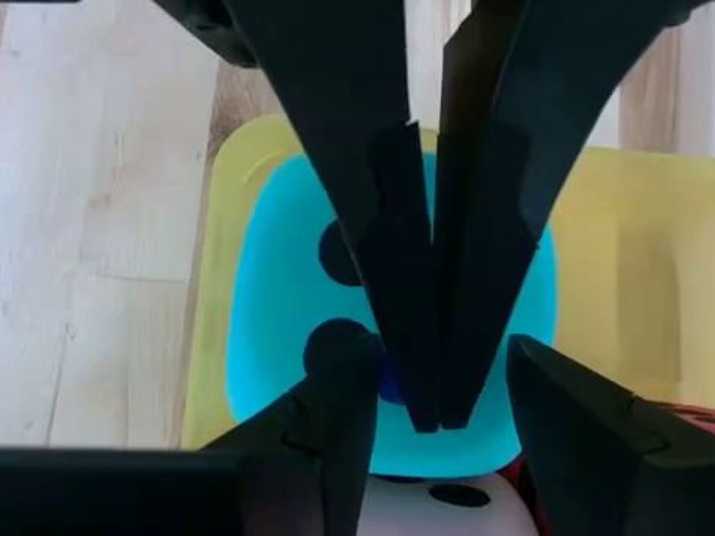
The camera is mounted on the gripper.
Depth comparison of the spot at pixel (113, 361) and the cyan cube at pixel (294, 311): the farther is the spot at pixel (113, 361).
The direct distance between the spot at pixel (572, 356) and the cyan cube at pixel (294, 311) works out to 13.1 centimetres.
The vector from the spot at pixel (113, 361) to the spot at pixel (353, 157) has a length of 16.8 centimetres.
The spot at pixel (283, 492) sits 4.8 centimetres from the camera.
